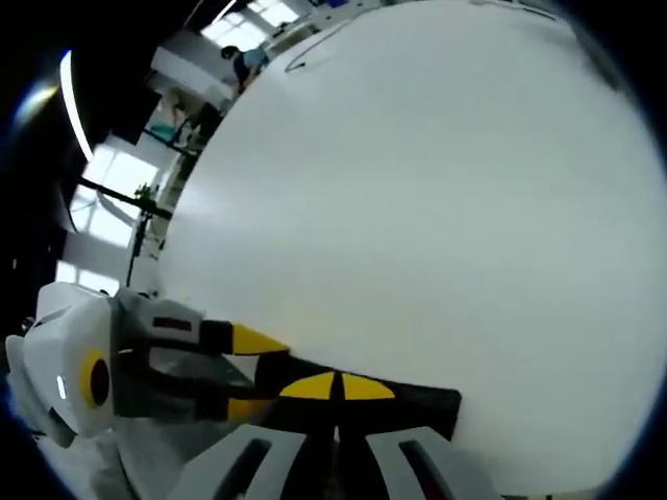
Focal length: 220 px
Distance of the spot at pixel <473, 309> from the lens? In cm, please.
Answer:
10.3 cm.
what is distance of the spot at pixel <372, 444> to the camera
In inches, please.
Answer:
2.1 in.
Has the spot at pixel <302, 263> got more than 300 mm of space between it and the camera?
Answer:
Nope.
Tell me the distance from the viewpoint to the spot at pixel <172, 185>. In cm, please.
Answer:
150.1 cm.
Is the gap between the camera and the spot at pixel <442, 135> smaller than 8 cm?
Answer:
Nope.
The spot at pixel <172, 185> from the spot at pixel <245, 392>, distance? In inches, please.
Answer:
83.8 in.
